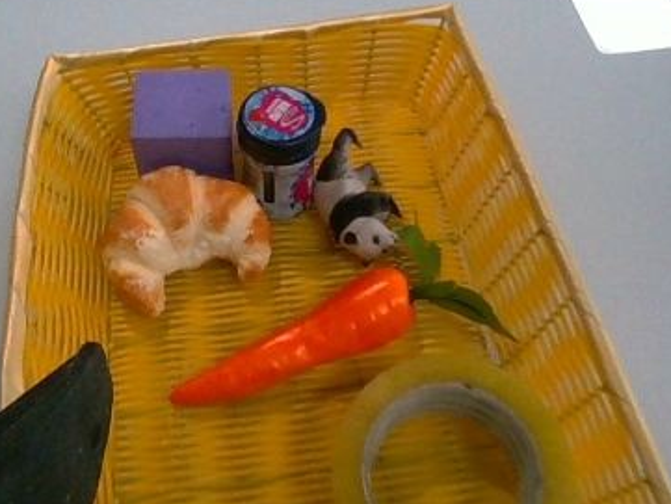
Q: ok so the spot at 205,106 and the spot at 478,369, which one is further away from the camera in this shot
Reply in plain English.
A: The spot at 205,106 lies farther out.
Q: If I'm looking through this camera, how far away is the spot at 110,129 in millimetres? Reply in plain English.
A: Its depth is about 477 mm.
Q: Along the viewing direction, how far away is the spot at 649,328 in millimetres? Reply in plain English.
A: Maybe 430 mm.
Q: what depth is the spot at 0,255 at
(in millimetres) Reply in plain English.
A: Around 459 mm.
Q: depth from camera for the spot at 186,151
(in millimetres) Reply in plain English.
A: Somewhere near 418 mm.
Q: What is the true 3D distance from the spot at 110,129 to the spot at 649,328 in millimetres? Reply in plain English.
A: Around 353 mm, point to point.
